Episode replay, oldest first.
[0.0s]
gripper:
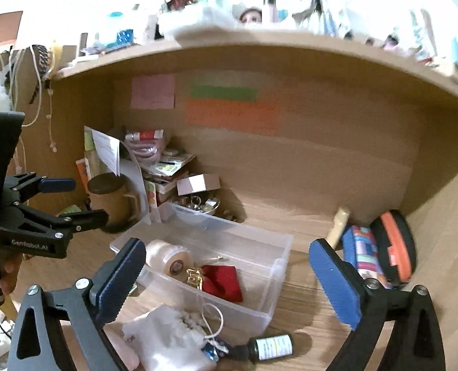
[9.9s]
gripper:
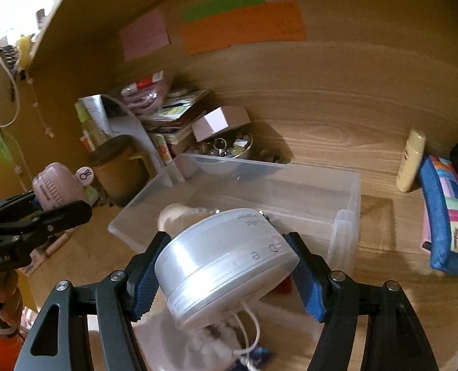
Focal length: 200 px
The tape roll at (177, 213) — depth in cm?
~22.4cm

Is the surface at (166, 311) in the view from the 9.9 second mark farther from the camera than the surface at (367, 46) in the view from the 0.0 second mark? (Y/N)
Y

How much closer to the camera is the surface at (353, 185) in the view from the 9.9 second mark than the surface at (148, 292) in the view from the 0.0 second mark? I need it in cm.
9.3cm

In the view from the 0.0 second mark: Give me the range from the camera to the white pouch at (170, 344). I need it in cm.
~17.5cm

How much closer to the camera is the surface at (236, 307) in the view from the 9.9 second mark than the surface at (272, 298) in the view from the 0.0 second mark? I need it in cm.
12.5cm

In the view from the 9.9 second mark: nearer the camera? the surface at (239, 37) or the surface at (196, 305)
The surface at (196, 305)

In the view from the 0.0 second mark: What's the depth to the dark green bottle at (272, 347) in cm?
~18.1cm

